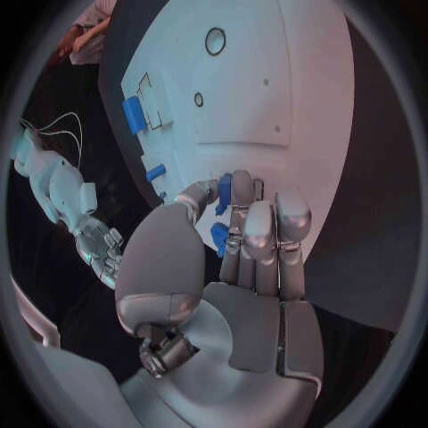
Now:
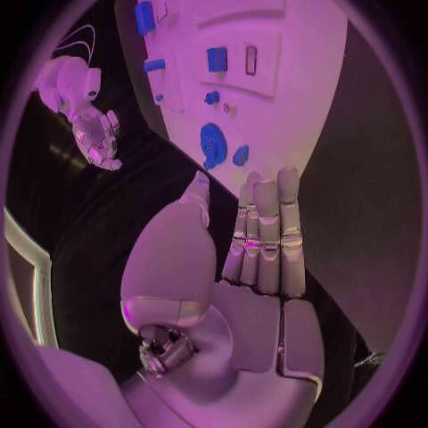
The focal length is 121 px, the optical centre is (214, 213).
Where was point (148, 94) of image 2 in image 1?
[146, 181]
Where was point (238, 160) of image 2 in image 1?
hidden
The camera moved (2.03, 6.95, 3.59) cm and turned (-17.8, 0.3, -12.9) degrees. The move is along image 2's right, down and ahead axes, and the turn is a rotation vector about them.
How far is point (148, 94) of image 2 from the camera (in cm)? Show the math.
In image 1: (146, 181)
Lens distortion: too large to triangulate
Depth by eye ≈ 30.0 cm
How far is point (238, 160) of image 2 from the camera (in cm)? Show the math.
In image 1: hidden, so can't triangulate
Depth by eye ≈ 15.6 cm
